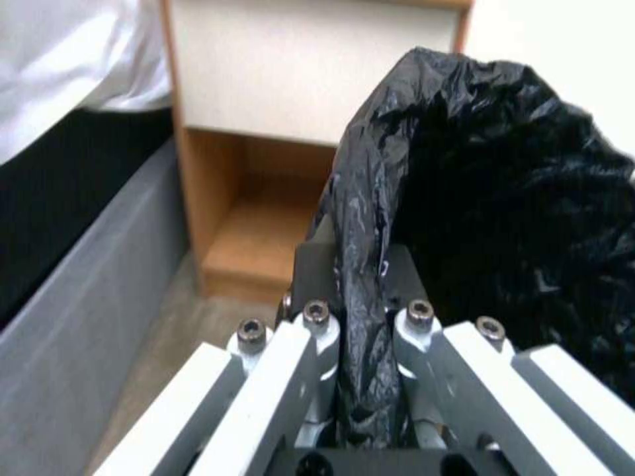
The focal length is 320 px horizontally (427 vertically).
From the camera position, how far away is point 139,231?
52.2 cm

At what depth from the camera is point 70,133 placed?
40.8cm

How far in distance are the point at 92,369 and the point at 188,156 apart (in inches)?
10.24

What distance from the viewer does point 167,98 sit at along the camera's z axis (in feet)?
1.713

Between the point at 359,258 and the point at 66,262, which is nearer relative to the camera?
the point at 359,258

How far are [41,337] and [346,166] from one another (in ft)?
1.310

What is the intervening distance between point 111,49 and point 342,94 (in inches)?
10.39

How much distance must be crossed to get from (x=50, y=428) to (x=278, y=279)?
34.9 cm

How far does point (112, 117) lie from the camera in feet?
1.599

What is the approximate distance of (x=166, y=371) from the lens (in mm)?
538

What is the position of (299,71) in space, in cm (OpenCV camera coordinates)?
(-2.0, -16.1, 42.4)

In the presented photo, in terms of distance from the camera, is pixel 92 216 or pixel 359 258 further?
pixel 92 216

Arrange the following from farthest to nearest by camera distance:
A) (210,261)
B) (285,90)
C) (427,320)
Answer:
(210,261) → (285,90) → (427,320)

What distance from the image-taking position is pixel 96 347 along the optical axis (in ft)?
1.419

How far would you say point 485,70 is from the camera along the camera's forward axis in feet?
0.473

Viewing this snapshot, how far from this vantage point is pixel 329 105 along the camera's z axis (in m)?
0.440

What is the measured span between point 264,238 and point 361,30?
0.371 m

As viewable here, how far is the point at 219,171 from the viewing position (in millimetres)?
639

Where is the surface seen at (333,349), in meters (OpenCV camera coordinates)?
(0.005, 0.024, 0.091)

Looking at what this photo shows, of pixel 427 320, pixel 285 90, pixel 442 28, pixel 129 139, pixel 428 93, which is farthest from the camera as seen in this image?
pixel 129 139

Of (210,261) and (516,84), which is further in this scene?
(210,261)

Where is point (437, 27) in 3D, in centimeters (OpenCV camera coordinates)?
(14.6, -18.6, 38.2)

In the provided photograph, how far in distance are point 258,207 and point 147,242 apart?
0.826 feet
